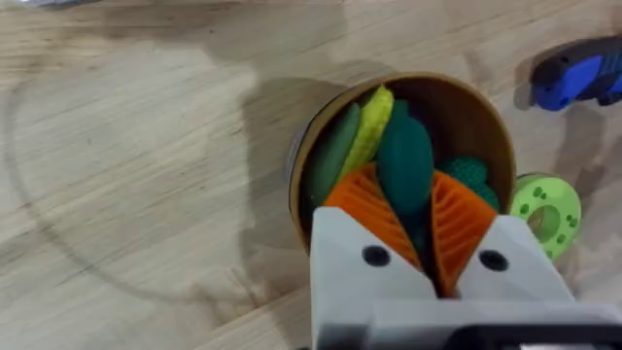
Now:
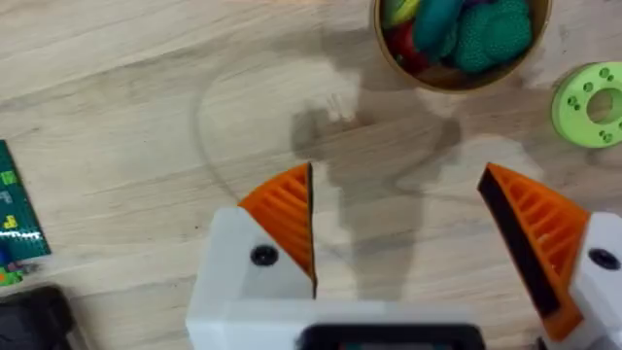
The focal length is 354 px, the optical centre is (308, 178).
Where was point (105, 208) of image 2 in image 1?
out of view
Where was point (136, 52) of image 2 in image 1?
out of view
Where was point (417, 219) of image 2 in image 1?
out of view
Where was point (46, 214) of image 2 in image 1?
out of view
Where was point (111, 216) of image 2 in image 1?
out of view
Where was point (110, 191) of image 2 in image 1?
out of view
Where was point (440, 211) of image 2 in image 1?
out of view
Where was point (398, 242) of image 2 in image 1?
out of view
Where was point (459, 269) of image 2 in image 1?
out of view
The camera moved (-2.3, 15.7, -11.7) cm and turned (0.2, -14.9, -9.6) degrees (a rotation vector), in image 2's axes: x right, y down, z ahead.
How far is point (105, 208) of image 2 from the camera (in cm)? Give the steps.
In image 1: out of view, so can't triangulate
Depth by eye ≈ 37.1 cm
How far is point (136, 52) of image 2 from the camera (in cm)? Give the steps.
In image 1: out of view, so can't triangulate
Depth by eye ≈ 34.1 cm
